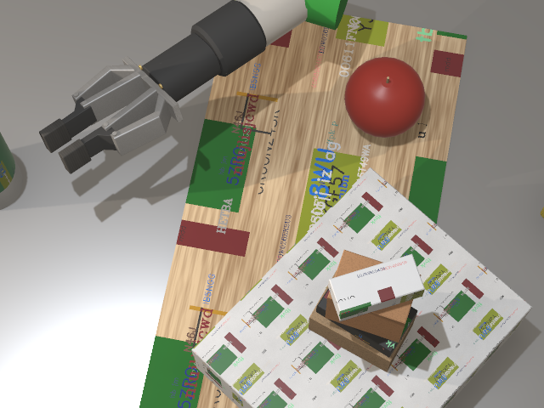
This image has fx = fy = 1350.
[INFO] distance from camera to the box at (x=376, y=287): 1.1 m
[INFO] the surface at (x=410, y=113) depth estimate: 1.3 m
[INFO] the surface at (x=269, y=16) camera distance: 1.2 m
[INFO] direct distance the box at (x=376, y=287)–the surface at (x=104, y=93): 0.3 m
